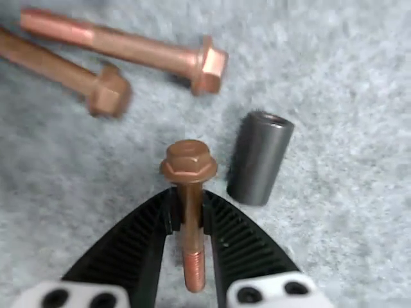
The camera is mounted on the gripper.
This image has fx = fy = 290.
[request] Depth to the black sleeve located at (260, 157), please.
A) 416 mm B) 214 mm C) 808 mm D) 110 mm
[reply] D
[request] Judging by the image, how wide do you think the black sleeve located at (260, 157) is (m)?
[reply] 0.020 m
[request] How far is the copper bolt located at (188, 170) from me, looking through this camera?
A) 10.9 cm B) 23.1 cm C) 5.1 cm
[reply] A
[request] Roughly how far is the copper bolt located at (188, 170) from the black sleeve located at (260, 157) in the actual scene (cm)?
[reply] 2.7 cm
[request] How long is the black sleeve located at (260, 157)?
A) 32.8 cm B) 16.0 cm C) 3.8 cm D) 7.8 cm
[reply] C
